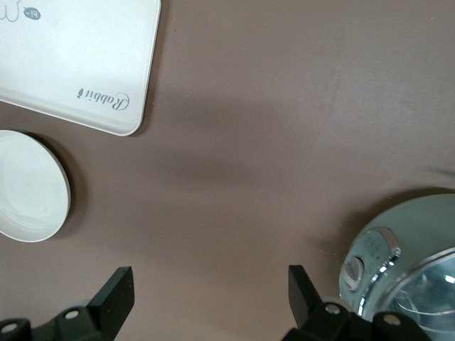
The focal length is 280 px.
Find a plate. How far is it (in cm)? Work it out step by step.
Pixel: (33, 180)
Edge pixels: (35, 140), (35, 241)
Apparent size = 241 − 140 = 101 px
Actual size ≈ 18.0 cm
Distance from the camera = focal length × actual size / apparent size = 280 × 18.0 / 101 = 49.9 cm
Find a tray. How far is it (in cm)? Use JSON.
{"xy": [76, 57], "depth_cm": 41.2}
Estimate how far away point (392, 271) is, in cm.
27.5
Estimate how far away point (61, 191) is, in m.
0.47
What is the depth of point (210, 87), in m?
0.39
